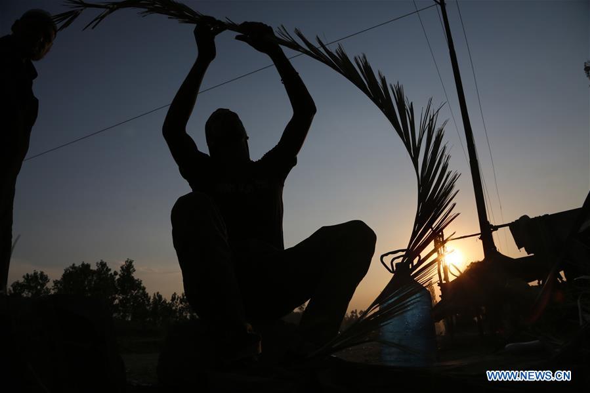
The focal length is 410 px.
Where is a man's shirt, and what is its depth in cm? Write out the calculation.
Pixel: (245, 195)
Edges: (191, 157), (282, 221)
Size in pixels = sqrt((282 - 191)^2 + (221 - 157)^2) = 111 px
Physical size: about 53.5 cm
Depth = focal length * physical size / size in pixels = 410 * 53.5 / 111 = 197.6 cm
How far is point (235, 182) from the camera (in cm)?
199.9
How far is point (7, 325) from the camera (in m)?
1.115
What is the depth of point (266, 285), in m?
1.710
